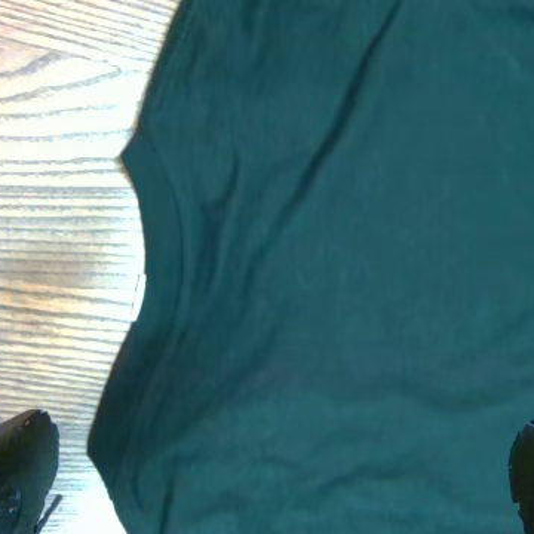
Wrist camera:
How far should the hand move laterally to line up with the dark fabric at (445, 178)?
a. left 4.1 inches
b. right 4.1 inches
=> b. right 4.1 inches
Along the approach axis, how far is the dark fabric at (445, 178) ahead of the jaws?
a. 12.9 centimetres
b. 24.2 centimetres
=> b. 24.2 centimetres
